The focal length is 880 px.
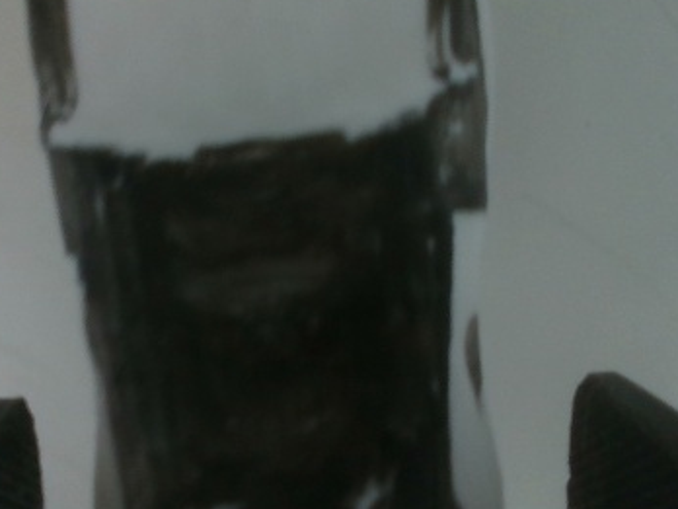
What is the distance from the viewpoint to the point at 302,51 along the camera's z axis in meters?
0.078

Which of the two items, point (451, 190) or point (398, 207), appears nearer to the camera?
point (398, 207)

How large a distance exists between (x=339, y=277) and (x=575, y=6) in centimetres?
5.7

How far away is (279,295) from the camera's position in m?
0.081

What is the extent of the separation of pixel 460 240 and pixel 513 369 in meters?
0.023

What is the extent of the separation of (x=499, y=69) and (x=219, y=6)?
5.2 centimetres

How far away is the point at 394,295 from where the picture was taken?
83 mm

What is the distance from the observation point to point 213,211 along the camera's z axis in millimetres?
78

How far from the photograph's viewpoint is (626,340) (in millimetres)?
133

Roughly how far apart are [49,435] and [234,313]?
6.7 centimetres

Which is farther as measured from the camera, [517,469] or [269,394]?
[517,469]

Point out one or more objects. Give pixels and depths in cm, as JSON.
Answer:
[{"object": "shoe", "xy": [265, 307], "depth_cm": 8.1}]

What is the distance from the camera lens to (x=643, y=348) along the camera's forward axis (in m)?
0.133

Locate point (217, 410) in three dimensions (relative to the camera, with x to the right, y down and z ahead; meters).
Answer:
(-0.011, 0.015, 0.082)

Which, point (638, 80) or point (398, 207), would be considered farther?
point (638, 80)

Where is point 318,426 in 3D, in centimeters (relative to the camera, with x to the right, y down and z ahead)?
(-0.2, 1.6, 8.4)

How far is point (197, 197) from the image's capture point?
78mm

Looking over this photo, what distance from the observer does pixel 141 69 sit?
7.7cm
